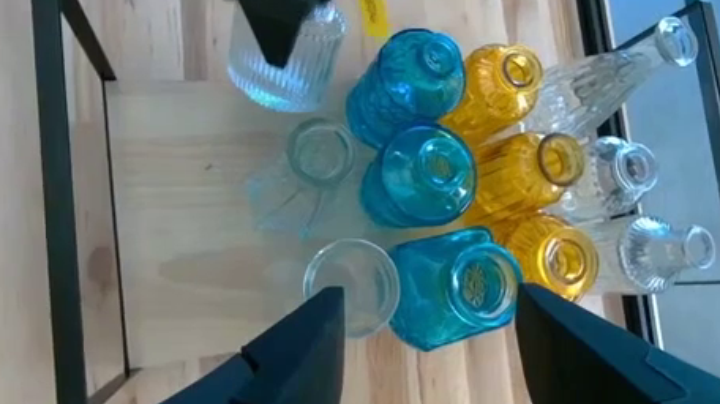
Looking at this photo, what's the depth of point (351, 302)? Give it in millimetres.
That's 245 millimetres.
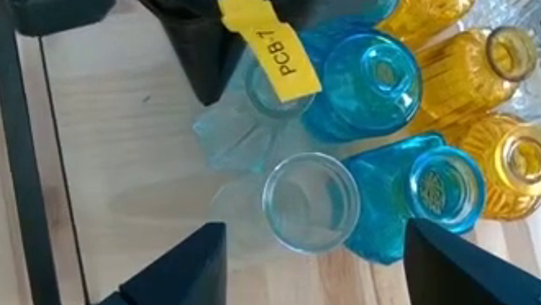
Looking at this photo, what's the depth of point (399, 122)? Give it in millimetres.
That's 325 millimetres.
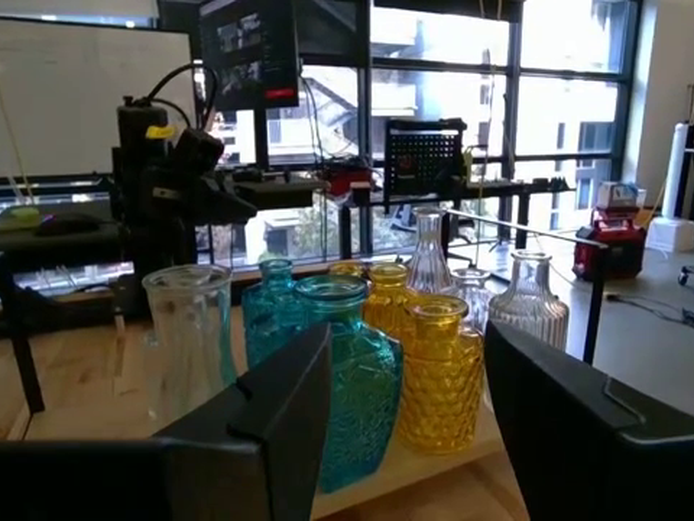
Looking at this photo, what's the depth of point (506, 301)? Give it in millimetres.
That's 350 millimetres.
